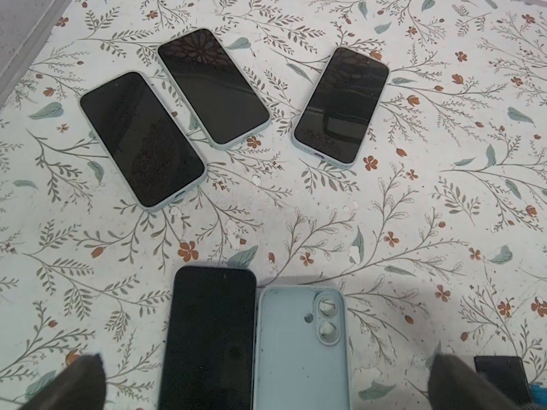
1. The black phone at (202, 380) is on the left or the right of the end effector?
left
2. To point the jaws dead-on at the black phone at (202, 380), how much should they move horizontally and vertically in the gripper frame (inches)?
1.9 in to the left, 6.6 in down
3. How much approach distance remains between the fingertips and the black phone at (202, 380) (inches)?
roughly 4.6 in
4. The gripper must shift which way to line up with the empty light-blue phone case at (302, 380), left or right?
right
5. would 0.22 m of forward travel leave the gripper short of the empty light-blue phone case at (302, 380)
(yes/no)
no
